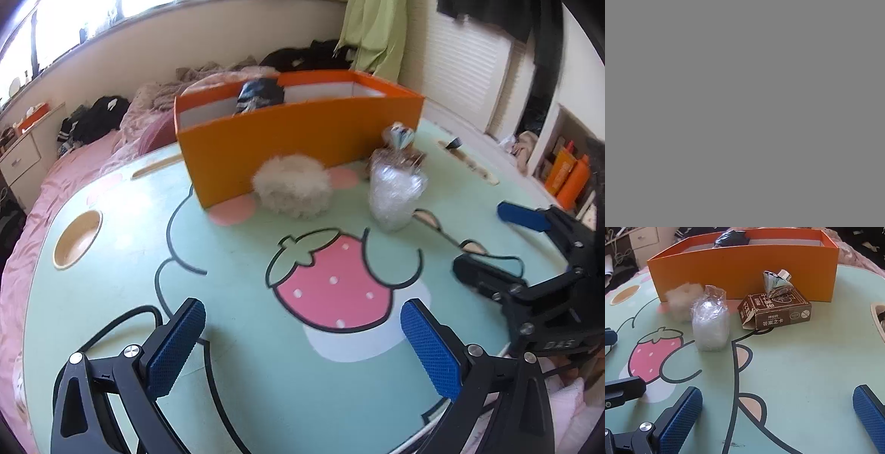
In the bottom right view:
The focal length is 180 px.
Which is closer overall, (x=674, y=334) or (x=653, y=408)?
(x=653, y=408)

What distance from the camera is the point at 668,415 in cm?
8.1

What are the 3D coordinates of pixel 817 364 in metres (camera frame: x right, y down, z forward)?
(0.055, 0.019, 0.129)

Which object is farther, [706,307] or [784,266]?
[784,266]

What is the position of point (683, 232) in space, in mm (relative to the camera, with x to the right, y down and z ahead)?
(-566, -904, 1273)

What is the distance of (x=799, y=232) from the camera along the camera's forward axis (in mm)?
243

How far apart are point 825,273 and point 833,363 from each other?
9.9cm

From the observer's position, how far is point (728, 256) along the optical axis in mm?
177

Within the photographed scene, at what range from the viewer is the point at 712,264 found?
18.8 centimetres

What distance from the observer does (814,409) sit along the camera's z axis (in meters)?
0.102

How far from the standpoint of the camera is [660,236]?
116.2 centimetres

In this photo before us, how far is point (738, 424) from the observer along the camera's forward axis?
4.09 inches

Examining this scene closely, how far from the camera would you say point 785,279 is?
0.162 metres

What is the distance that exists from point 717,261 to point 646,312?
5.27 inches

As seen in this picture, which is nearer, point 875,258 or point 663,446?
point 663,446

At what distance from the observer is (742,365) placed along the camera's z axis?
140 millimetres

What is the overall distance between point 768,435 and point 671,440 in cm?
5.5

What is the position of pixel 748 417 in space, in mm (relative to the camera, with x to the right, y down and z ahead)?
(1, 49, 107)

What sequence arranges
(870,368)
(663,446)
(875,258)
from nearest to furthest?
(663,446)
(870,368)
(875,258)

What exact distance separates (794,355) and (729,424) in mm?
74

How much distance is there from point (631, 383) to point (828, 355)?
0.157m

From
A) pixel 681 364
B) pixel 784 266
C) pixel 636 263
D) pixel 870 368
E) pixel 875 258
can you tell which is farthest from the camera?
pixel 636 263

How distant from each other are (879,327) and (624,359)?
27.4 centimetres
